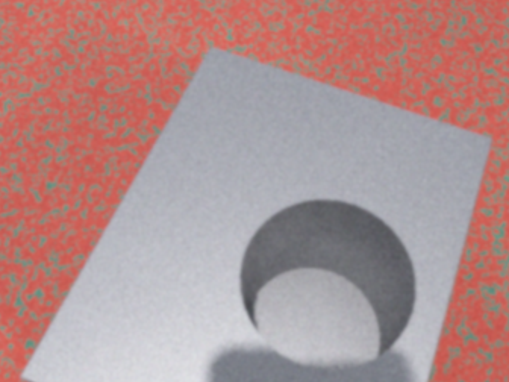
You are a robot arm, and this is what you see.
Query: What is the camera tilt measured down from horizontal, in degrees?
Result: 63
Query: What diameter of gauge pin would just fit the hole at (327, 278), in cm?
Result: 3.9
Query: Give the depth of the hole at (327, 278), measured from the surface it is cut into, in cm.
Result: 4.7
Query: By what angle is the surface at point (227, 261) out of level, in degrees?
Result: 0
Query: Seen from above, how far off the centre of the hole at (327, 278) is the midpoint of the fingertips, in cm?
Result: 3.4
